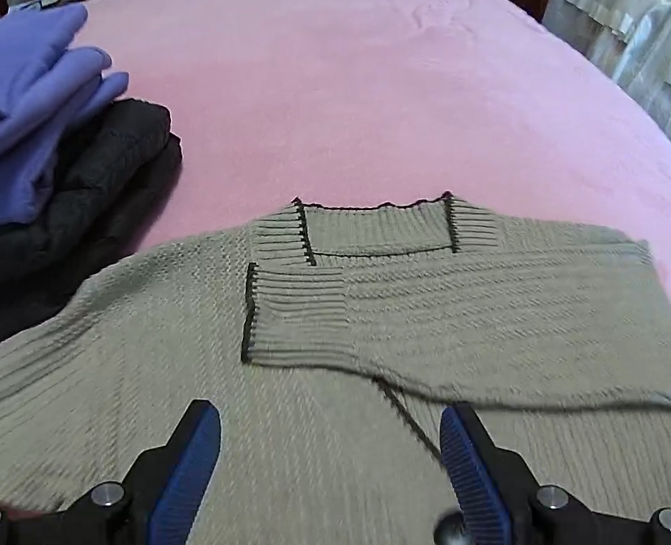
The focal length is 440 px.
> Next: the spot at (539,333) or the spot at (453,147), which is closer to the camera?
The spot at (539,333).
> What is the depth value of the spot at (181,490)?
Approximately 0.08 m.
> Depth-wise, how much farther is the spot at (589,15) than the spot at (68,214)?
Approximately 0.94 m.
> Roughly how far is the spot at (549,70) from the spot at (453,147) in the actual scene?
Approximately 0.39 m.
